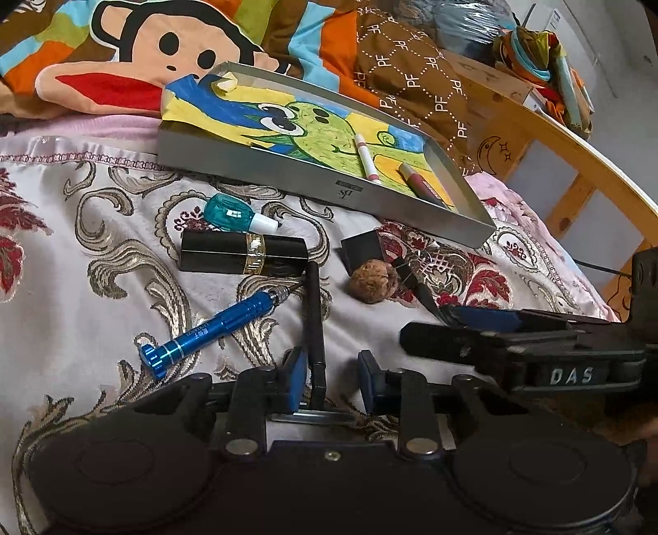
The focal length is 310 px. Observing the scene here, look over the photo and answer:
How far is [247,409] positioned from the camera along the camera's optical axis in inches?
2.89

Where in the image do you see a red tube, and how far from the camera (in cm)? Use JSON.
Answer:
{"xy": [420, 181], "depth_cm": 35.0}

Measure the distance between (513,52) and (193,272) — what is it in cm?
88.2

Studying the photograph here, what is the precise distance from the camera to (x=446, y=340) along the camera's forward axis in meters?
0.160

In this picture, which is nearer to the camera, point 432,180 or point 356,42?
point 432,180

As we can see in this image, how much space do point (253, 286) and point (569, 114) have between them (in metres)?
0.921

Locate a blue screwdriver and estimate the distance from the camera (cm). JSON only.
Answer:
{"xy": [214, 329], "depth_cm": 14.4}

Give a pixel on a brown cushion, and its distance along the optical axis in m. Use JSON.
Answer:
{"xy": [411, 70], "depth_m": 0.493}

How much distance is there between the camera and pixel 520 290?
11.26 inches

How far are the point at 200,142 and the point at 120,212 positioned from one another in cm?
8.4

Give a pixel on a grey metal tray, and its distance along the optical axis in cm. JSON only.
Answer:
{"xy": [329, 194], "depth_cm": 26.4}

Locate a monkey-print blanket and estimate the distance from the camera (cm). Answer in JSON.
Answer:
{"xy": [144, 54], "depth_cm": 26.2}

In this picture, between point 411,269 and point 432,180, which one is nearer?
point 411,269

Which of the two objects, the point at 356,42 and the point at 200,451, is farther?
the point at 356,42

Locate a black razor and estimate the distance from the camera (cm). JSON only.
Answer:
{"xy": [315, 313], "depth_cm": 17.0}

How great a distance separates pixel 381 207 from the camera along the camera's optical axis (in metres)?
0.277

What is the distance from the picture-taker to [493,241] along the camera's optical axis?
1.217ft

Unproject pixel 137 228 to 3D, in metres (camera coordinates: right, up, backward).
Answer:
(-0.129, 0.037, -0.171)

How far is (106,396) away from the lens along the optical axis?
0.098 metres

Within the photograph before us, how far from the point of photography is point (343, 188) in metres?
0.259

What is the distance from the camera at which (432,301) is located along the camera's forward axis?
8.80 inches

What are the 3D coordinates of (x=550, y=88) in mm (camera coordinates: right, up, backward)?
(579, 519, -536)

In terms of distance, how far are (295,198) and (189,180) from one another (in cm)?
9.5
